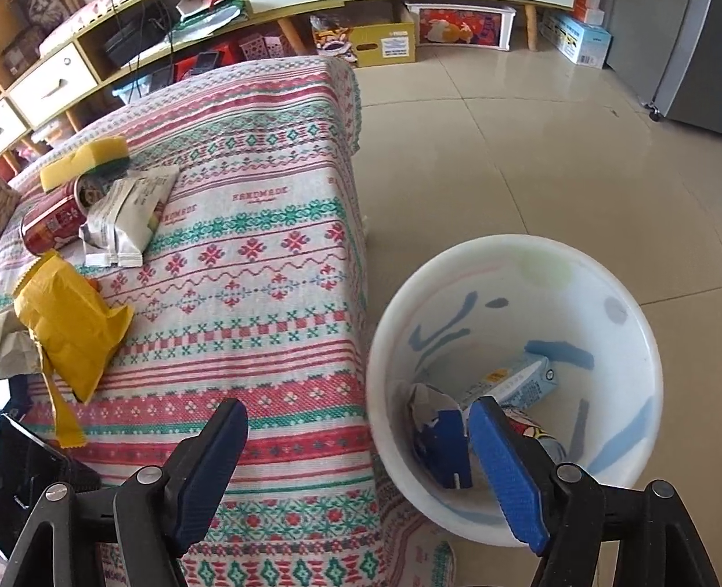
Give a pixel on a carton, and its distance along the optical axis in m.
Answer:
(520, 382), 0.292 m

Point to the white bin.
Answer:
(642,319)

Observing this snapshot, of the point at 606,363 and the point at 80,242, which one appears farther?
the point at 80,242

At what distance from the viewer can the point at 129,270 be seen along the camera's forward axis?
22.7cm

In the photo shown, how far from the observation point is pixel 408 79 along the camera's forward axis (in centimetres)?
82.4

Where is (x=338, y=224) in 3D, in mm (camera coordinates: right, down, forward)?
(-14, -45, 230)

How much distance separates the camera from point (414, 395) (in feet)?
0.89

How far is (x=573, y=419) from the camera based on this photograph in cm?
26.0

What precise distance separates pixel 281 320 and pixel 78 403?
164mm

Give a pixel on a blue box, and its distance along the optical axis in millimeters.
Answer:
(439,435), 242 millimeters

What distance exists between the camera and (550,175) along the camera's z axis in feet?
2.08

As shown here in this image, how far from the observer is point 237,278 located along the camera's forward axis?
21.3cm

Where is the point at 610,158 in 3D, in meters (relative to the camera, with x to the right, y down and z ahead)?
(0.587, -0.325, 0.651)

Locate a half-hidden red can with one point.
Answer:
[531,432]

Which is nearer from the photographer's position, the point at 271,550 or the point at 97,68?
the point at 271,550

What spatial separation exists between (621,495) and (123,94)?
4.483ft

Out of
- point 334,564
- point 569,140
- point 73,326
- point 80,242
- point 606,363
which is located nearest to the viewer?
point 334,564

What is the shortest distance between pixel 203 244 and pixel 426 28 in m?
1.05

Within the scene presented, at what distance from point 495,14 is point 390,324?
1120mm

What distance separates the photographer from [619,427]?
0.18m

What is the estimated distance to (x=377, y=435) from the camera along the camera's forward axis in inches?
6.86
